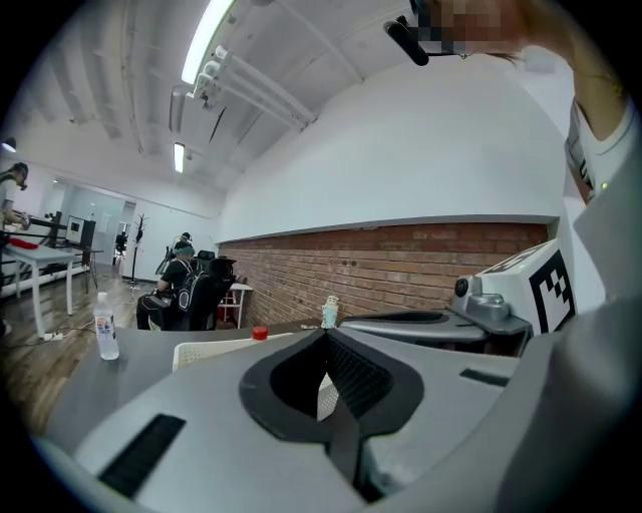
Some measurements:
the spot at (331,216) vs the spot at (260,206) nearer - The spot at (331,216).
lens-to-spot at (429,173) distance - 2.1ft.
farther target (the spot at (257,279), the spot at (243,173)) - The spot at (243,173).
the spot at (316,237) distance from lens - 4.1ft.
